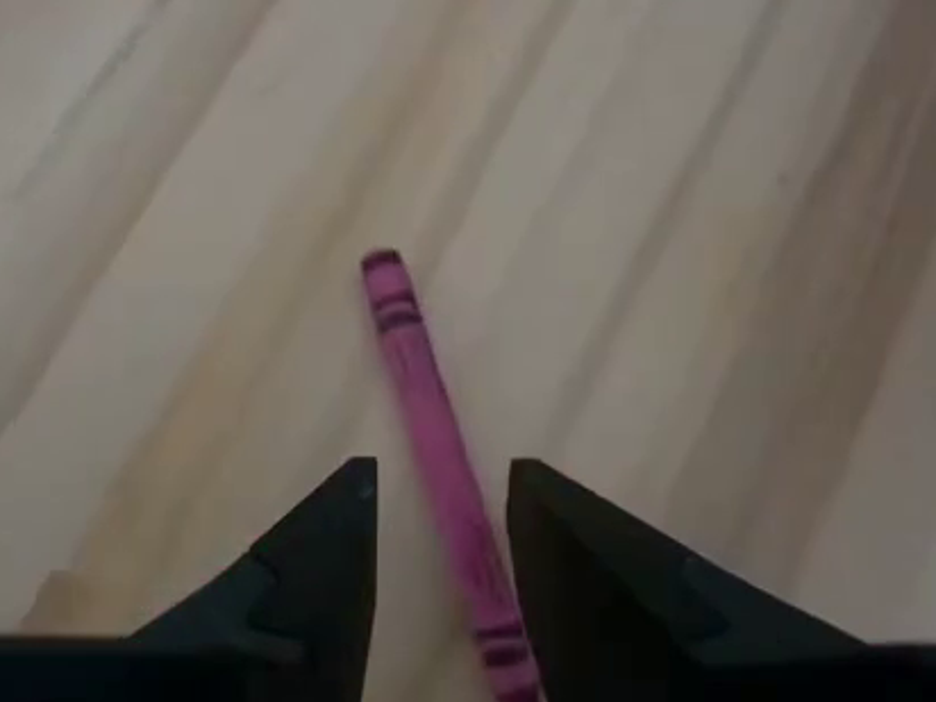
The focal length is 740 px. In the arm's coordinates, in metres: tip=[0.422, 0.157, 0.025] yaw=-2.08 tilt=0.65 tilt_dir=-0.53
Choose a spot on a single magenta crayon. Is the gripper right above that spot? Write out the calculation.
Single magenta crayon: pixel (435, 432)
Going straight down, the gripper lands at: (438, 510)
Gap right in the picture ~ -0.001 m
Gap up in the picture ~ 0.013 m
Picture right, in the arm's axes = (cos(yaw), sin(yaw)) = (cos(-2.08), sin(-2.08)) = (-0.487, -0.873)
Picture up, in the arm's axes = (-sin(yaw), cos(yaw)) = (0.873, -0.487)
Move = gap right * picture right + gap up * picture up = -0.001 * (-0.487, -0.873) + 0.013 * (0.873, -0.487) = (0.012, -0.005) m
Target = tip + move = (0.422, 0.157) + (0.012, -0.005) = (0.434, 0.152) m
Length of the move = sqrt(0.012**2 + (-0.005)**2) = 0.013 m
Lined up (within 0.02 m)? 0.013 < 0.02, so yes
